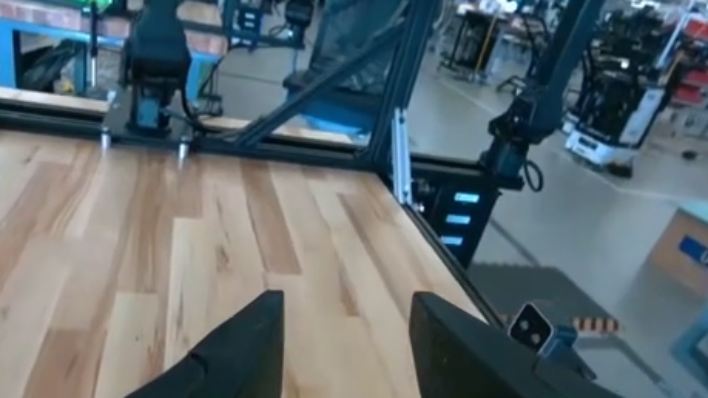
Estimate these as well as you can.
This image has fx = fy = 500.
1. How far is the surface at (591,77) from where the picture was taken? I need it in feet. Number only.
14.0
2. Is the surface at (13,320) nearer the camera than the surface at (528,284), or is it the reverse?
surface at (13,320)
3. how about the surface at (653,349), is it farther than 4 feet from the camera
yes
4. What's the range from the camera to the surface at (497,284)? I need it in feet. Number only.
7.8
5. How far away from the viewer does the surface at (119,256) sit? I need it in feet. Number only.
1.5
